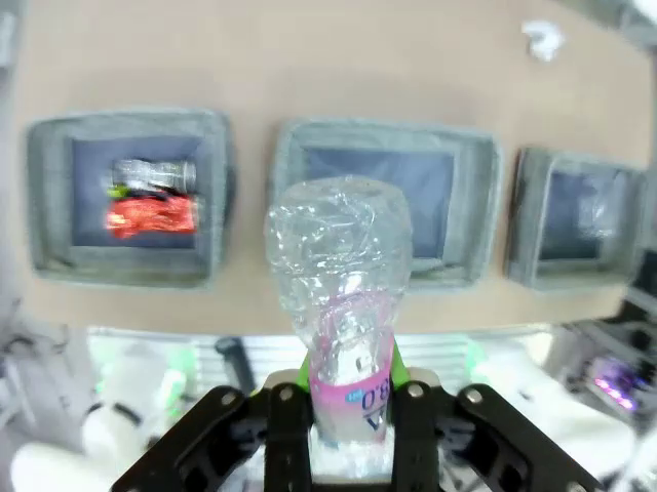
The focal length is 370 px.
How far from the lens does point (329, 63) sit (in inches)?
17.98

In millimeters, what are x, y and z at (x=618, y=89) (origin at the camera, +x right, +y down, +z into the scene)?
(554, -313, 516)

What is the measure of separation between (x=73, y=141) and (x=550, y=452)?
1.934 ft

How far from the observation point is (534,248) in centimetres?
48.6

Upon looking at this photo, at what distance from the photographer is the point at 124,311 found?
0.515m

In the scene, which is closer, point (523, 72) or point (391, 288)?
point (391, 288)

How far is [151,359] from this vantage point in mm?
659

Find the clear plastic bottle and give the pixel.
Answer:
[339, 297]

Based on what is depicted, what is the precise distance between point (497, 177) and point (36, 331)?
6.366ft

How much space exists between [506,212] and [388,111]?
0.250m

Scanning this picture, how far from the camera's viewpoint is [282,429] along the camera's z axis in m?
0.092

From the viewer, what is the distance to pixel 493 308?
1.974 ft

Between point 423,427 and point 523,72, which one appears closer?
point 423,427

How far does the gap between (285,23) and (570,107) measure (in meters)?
0.482

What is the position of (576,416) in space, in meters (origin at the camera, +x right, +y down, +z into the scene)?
(0.456, 0.308, 0.541)

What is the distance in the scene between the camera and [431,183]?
516 mm

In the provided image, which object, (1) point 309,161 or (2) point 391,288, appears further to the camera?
(1) point 309,161

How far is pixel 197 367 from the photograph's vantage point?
69.8cm
